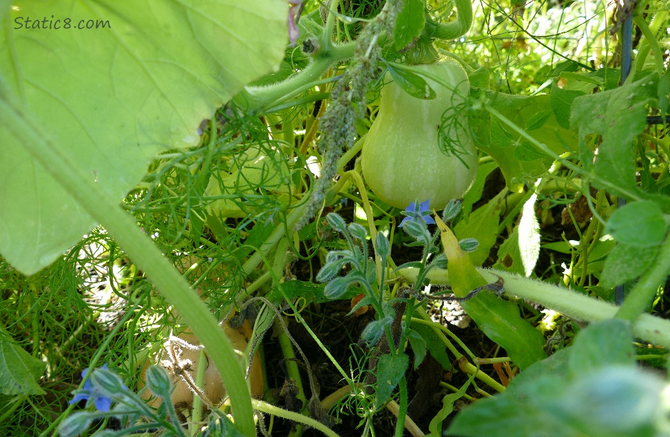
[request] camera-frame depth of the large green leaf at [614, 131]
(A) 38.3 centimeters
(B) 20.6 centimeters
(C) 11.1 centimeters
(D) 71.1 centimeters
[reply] (D) 71.1 centimeters
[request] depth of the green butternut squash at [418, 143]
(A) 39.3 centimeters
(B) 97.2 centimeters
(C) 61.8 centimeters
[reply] (B) 97.2 centimeters
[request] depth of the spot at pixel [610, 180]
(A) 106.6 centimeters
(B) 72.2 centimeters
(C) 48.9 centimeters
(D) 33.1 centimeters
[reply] (B) 72.2 centimeters
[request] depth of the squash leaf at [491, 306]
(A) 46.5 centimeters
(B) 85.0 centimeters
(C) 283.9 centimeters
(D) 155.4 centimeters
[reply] (B) 85.0 centimeters
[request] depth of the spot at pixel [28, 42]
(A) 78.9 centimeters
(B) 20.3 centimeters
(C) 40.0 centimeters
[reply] (A) 78.9 centimeters
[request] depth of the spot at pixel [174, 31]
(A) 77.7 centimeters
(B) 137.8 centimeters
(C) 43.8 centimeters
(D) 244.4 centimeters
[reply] (A) 77.7 centimeters
